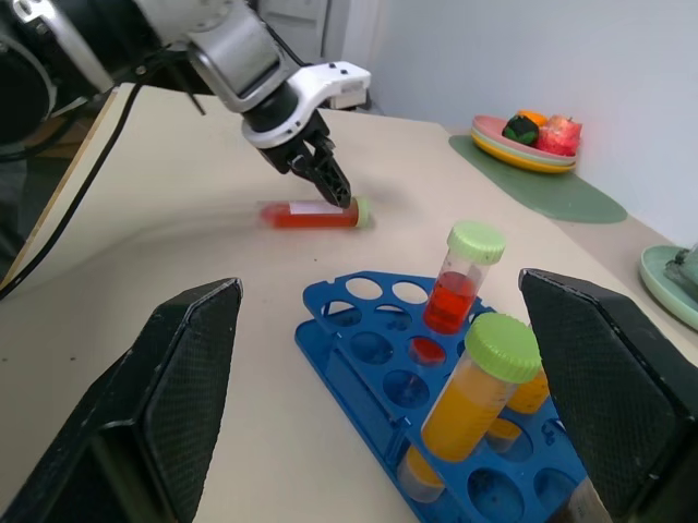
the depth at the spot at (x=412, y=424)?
About 228 millimeters from the camera.
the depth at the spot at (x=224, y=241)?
About 410 millimeters from the camera.
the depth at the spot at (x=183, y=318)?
About 73 millimeters from the camera.
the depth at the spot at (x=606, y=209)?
About 661 millimeters from the camera.
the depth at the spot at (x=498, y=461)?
About 219 millimeters from the camera.
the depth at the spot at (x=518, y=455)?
About 231 millimeters from the camera.
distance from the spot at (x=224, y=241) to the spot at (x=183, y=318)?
I'd say 349 millimeters.
